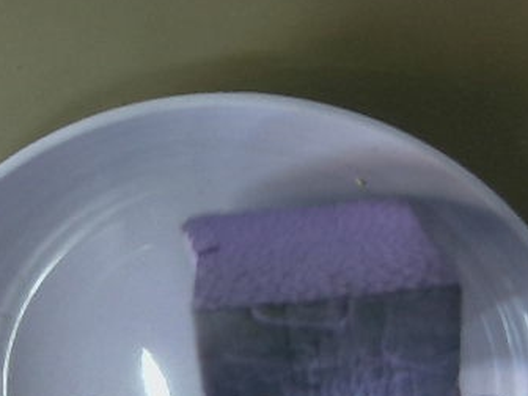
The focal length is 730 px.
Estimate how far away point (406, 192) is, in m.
0.191
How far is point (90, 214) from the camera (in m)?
0.201
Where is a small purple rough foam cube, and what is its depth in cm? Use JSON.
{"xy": [326, 307], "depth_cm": 14.3}
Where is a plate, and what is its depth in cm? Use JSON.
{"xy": [43, 299], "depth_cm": 21.0}
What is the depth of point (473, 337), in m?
0.209
